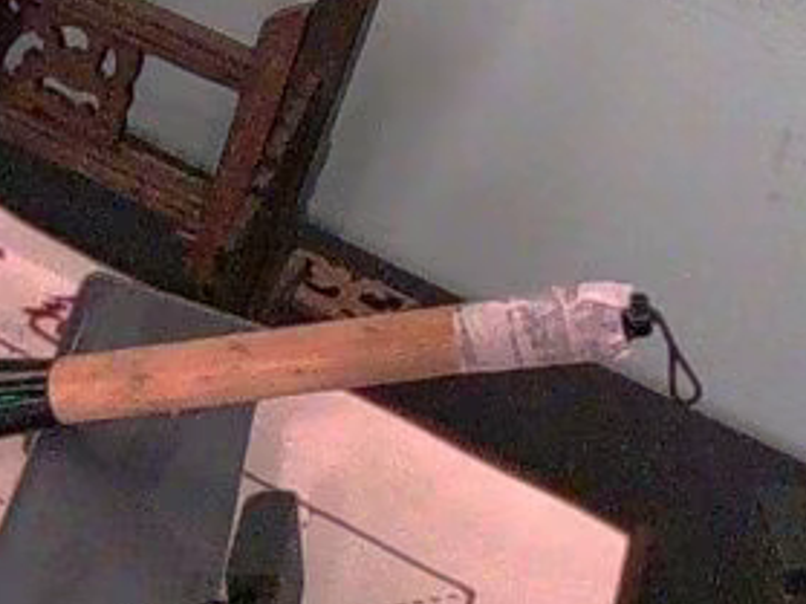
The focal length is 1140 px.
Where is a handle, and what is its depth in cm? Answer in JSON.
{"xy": [561, 325], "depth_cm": 21.0}
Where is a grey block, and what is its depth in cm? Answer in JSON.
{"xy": [119, 518], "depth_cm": 21.8}
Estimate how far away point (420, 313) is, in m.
0.217
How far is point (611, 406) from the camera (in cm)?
42.5
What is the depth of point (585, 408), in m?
0.417
